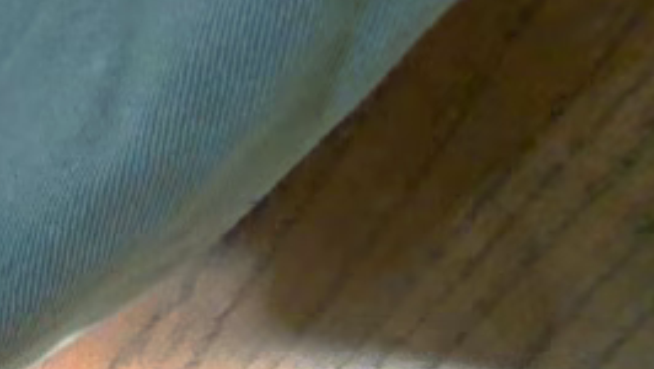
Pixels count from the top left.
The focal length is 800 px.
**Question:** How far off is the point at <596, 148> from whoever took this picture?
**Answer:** 3.6 in, roughly.

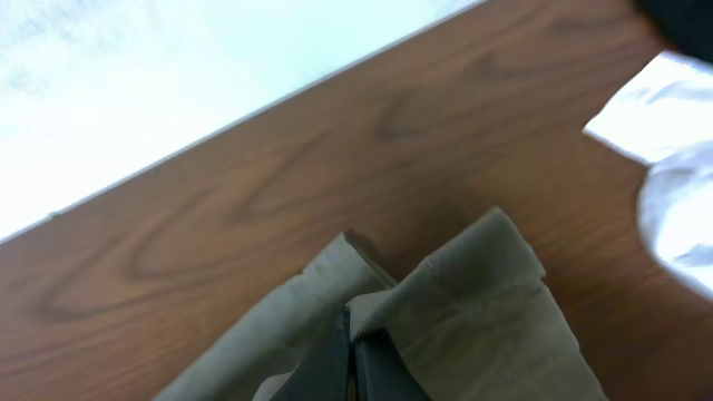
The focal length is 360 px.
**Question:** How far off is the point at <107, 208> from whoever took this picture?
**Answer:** 13.8 in, roughly.

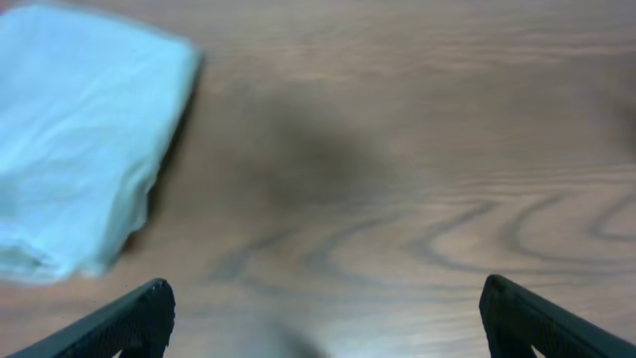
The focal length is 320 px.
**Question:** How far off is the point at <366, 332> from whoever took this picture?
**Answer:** 12.3 in, roughly.

